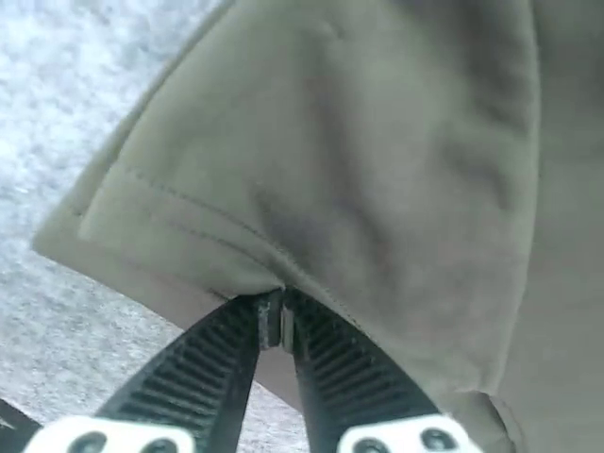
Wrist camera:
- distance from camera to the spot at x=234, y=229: 4.6 in
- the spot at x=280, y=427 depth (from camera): 7.4 in
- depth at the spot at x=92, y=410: 7.5 in
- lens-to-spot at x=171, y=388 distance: 3.4 in
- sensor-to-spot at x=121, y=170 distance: 4.2 in
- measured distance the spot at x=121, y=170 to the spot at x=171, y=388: 2.1 in
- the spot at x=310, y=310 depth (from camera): 4.6 in
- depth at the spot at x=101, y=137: 4.2 in
